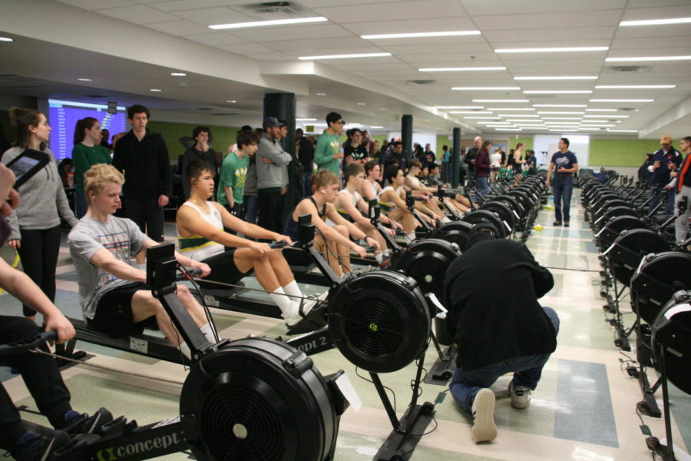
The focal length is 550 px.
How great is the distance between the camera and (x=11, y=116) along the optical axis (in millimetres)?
3227

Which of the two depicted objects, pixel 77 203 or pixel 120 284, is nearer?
pixel 120 284

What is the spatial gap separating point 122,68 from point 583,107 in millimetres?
10869

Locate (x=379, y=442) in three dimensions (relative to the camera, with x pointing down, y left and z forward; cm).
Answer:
(93, -15, 245)

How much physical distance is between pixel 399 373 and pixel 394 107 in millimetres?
10867

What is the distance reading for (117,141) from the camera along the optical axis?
449 cm

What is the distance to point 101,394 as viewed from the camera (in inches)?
111

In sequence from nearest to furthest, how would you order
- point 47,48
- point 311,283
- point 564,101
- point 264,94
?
point 311,283 → point 47,48 → point 264,94 → point 564,101

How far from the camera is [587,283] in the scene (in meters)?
5.50

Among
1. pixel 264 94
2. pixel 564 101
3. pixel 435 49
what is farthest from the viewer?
pixel 564 101

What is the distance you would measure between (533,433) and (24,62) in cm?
662

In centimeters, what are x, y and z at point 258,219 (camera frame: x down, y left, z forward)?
(-13, 101, 646)

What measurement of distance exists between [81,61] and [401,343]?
17.7 ft

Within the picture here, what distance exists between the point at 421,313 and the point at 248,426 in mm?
1042

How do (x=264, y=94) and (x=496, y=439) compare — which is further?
(x=264, y=94)

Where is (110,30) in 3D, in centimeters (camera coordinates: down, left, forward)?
(-196, 231, 545)

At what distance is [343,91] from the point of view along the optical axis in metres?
10.0

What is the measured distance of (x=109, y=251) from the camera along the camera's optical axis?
2.77m

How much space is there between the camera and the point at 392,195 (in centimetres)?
629

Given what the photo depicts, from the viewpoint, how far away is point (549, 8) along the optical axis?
4719mm

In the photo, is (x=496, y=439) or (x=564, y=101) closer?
(x=496, y=439)

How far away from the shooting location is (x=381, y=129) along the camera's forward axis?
26359 mm

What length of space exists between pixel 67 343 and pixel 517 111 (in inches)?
546
